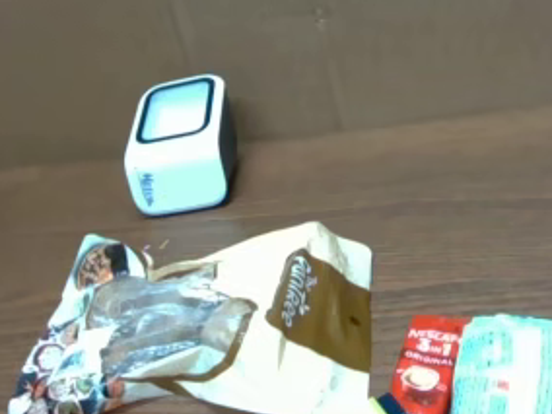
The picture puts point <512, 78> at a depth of 58.3 cm.
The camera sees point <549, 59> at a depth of 56.4 cm.
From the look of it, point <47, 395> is 37.2 cm from the camera.
